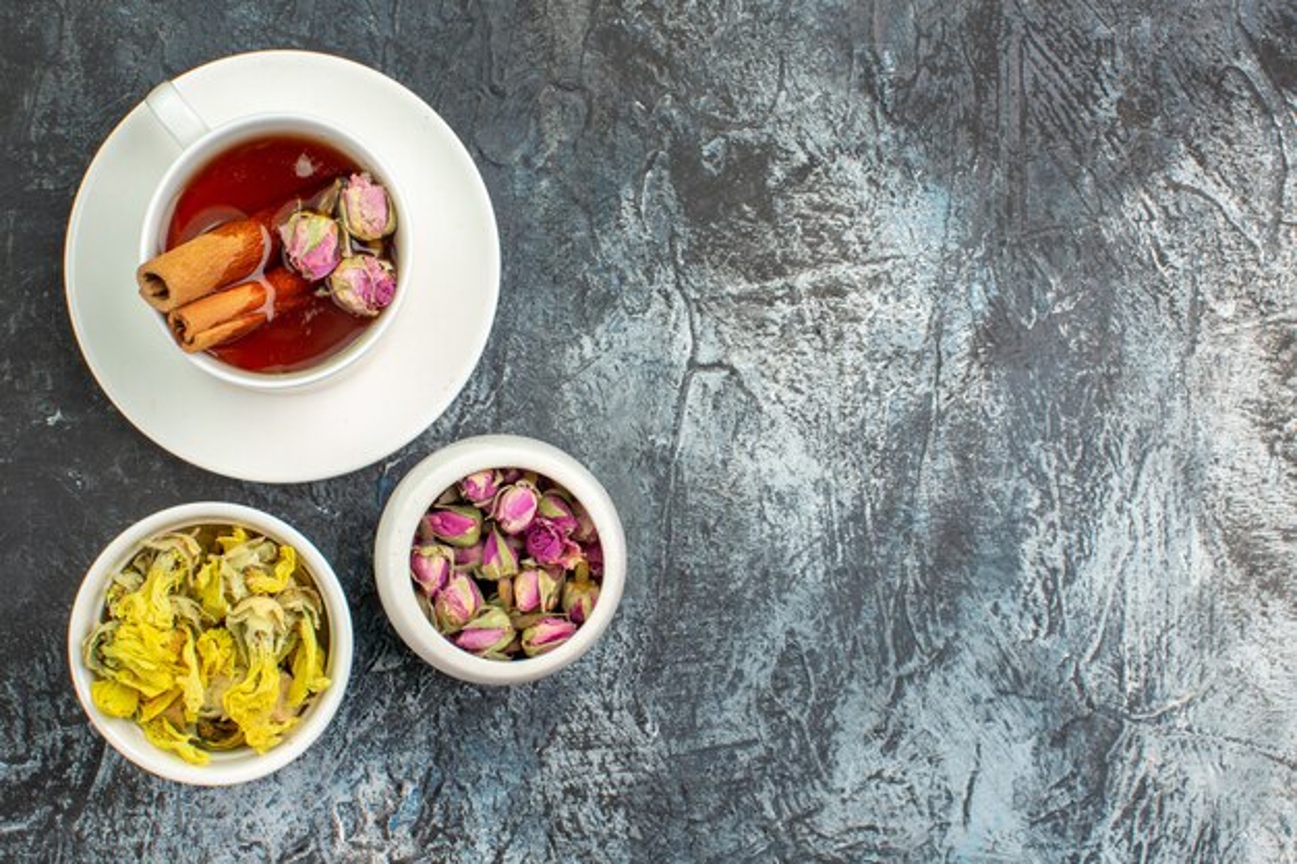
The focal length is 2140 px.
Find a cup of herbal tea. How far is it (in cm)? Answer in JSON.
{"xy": [272, 245], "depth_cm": 73.5}
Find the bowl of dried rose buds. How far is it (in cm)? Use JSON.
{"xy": [500, 560], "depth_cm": 75.4}
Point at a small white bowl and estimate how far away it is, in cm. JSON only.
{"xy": [239, 757], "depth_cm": 74.4}
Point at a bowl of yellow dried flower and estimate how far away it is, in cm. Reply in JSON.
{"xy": [210, 643], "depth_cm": 73.7}
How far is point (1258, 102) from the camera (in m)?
0.840
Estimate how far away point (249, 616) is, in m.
0.738
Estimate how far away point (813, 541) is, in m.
0.822
